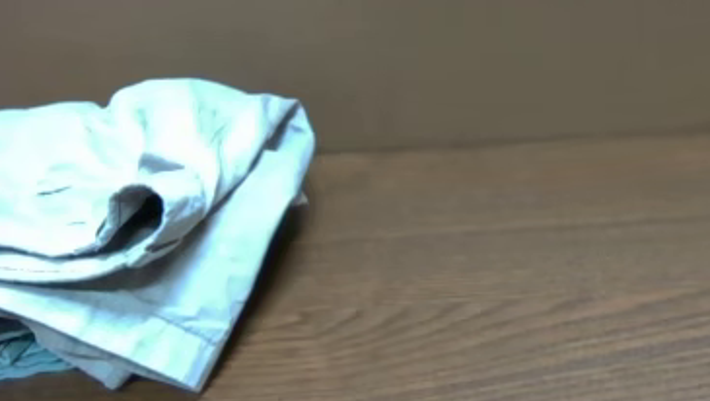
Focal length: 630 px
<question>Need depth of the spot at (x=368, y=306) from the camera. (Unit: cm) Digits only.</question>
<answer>40.7</answer>
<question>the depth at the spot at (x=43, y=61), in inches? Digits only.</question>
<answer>24.3</answer>
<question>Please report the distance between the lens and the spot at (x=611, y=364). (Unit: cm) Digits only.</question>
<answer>33.2</answer>
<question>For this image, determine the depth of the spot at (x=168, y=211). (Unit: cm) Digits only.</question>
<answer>31.9</answer>
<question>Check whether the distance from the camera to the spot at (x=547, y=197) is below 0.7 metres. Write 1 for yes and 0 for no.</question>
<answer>1</answer>
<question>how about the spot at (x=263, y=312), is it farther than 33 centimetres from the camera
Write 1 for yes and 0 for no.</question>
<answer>1</answer>
